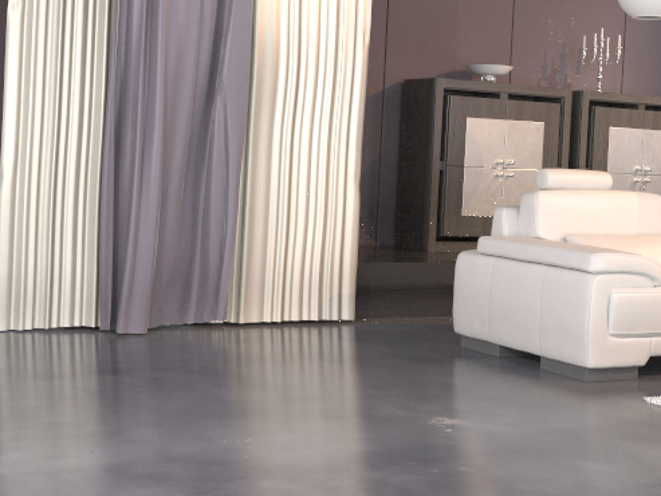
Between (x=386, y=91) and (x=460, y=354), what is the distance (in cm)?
262

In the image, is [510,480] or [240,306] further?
[240,306]

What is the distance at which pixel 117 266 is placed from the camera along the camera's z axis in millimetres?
5442

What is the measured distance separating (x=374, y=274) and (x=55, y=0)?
7.48ft

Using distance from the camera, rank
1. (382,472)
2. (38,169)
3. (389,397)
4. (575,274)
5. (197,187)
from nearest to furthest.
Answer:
(382,472) < (389,397) < (575,274) < (38,169) < (197,187)

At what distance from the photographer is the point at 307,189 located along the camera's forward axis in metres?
6.04

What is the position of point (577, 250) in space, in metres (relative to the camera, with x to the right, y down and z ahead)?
(1.01, 0.01, 4.96)

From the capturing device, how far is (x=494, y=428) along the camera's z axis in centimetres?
398

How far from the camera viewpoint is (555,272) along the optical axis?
5.05 meters

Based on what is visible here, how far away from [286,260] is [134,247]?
36.0 inches

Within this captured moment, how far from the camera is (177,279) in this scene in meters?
5.65

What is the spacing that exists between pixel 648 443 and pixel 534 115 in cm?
405

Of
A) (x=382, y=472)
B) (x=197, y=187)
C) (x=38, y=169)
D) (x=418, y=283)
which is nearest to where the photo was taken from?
(x=382, y=472)

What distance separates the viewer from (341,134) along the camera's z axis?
6113 millimetres

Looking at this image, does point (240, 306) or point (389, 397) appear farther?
point (240, 306)

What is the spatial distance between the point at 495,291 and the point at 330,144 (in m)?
1.26

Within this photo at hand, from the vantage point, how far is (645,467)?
3.60 m

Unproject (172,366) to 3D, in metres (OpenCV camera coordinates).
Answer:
(-0.63, 0.47, 4.73)

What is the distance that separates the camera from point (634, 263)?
4941 mm

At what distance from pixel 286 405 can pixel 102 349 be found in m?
1.21

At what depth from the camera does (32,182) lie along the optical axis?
17.5 ft

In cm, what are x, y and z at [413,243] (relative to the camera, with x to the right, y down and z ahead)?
(52, -3, 751)

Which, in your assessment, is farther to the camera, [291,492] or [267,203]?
[267,203]
